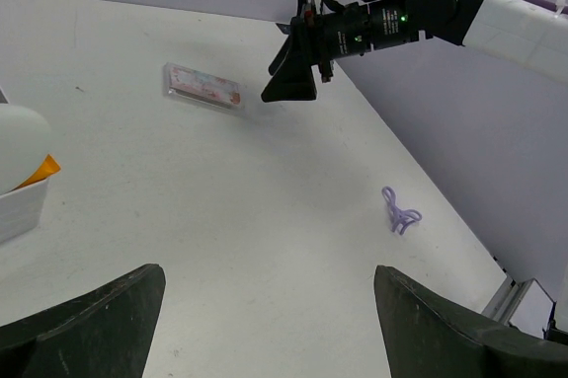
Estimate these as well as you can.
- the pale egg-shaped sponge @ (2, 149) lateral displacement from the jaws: Left by 18.5 cm
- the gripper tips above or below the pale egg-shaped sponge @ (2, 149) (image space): Below
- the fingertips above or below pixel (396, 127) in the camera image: Below
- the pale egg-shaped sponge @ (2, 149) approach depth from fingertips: 12.5 cm
